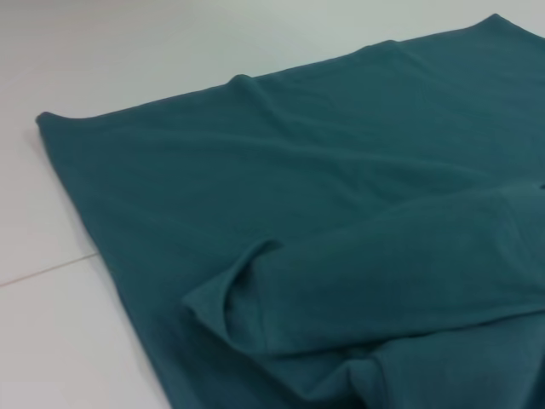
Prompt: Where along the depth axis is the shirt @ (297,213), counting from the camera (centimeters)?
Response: about 34 cm

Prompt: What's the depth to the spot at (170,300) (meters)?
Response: about 0.28 m

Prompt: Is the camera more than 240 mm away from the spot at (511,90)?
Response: yep

